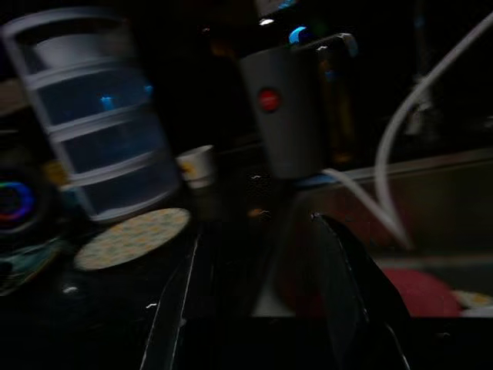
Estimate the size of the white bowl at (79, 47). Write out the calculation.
Physical size ≈ 12.8 cm
Edges: (38, 56), (103, 43)
Apparent size = sqrt((103 - 38)^2 + (56 - 43)^2) = 66 px
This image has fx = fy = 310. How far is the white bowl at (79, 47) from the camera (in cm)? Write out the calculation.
Distance from the camera = focal length * physical size / apparent size = 310 * 12.8 / 66 = 60.1 cm
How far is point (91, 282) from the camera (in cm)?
40.0
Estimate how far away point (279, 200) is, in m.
0.511
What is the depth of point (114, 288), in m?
0.365
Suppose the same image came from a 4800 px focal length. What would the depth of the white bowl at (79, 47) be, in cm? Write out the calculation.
Distance from the camera = focal length * physical size / apparent size = 4800 * 12.8 / 66 = 930.9 cm
